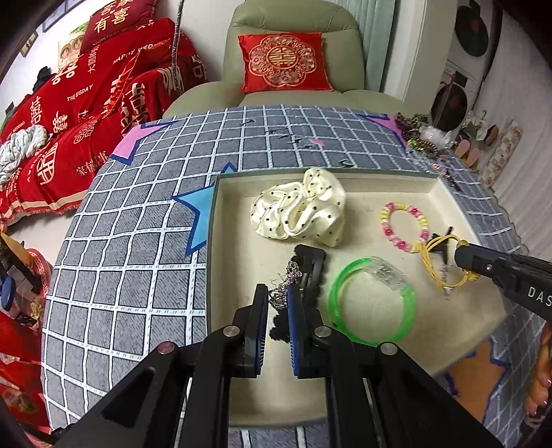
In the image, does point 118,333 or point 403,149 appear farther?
point 403,149

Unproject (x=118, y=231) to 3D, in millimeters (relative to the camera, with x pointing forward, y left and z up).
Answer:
(195, 185, 5)

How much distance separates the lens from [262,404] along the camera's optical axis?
0.375 feet

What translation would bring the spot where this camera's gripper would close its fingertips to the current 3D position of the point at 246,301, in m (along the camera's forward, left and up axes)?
(0.029, 0.024, -0.016)

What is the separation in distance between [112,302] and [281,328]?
0.159 meters

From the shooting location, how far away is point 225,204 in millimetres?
206

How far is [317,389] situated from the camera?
4.79 inches

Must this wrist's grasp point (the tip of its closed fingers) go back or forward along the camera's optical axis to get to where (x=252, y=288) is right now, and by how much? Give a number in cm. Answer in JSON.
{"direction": "forward", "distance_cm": 3.4}

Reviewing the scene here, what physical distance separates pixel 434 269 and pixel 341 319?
0.417 ft

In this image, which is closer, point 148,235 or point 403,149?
point 148,235

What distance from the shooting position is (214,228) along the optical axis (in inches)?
6.57

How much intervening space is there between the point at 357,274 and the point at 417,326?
0.250 feet

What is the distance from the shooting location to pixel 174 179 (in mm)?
246

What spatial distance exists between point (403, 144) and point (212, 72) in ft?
4.858

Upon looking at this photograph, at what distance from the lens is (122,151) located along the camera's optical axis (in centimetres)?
29.7

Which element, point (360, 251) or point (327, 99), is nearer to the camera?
point (360, 251)

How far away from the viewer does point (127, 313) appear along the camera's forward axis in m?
0.146

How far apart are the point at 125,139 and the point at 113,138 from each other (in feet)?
1.833

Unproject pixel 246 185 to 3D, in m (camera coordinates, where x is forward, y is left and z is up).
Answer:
(0.210, 0.032, 0.051)

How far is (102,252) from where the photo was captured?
17.8 cm

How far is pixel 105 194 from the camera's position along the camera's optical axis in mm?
230

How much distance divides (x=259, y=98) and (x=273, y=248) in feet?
2.579

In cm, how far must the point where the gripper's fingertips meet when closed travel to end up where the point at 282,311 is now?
2.8

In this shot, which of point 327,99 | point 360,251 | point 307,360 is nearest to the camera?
point 307,360

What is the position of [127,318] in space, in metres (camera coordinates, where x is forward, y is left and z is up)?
(0.143, 0.133, -0.073)

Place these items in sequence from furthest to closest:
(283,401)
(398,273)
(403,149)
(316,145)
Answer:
(403,149)
(316,145)
(398,273)
(283,401)

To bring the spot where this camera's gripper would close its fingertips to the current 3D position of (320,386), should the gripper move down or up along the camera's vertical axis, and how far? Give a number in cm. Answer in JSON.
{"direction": "down", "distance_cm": 7.3}
